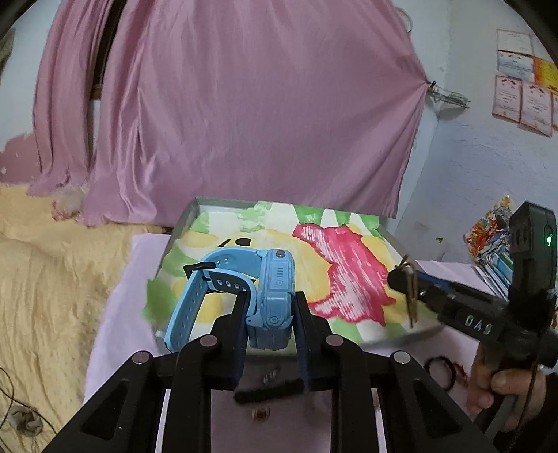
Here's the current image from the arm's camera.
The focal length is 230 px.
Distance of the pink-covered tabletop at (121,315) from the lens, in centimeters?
Close to 16.1 centimeters.

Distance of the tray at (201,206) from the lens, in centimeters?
Close to 33.9 centimeters.

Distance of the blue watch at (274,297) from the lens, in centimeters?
Close to 10.5 centimeters.

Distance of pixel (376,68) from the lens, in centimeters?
Close to 82.4 centimeters.

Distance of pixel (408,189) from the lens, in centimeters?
Close to 129.7 centimeters.

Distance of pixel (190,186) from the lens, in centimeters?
Close to 85.1 centimeters.

